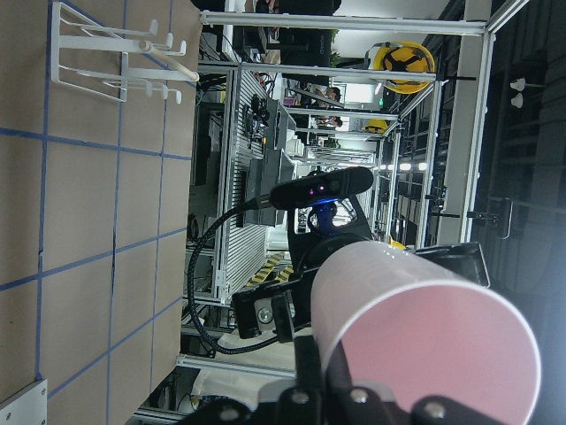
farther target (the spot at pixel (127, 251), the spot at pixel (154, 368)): the spot at pixel (154, 368)
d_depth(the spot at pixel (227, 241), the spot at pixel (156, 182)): 887 mm
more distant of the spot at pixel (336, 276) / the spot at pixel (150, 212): the spot at pixel (150, 212)
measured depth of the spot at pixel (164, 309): 1294 mm
